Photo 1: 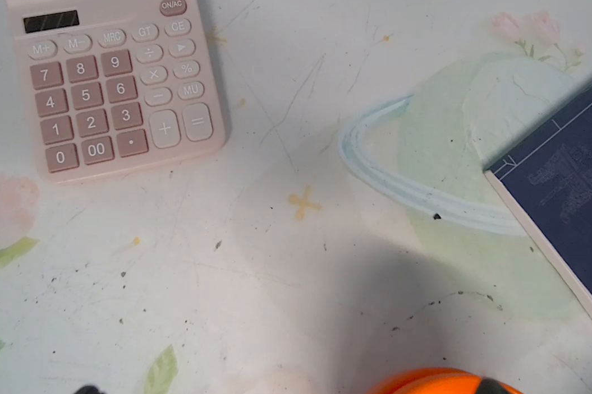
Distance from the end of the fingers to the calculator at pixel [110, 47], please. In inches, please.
8.8 in
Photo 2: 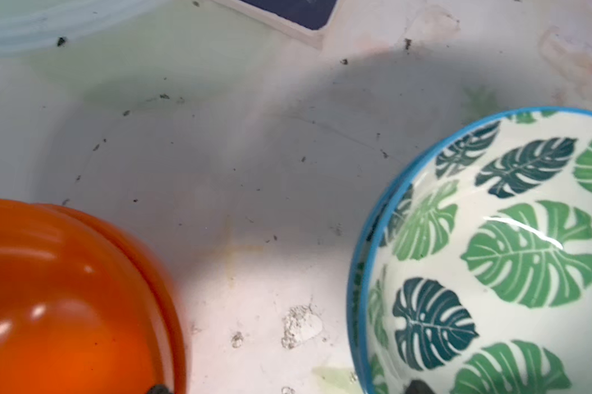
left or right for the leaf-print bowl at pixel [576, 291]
right
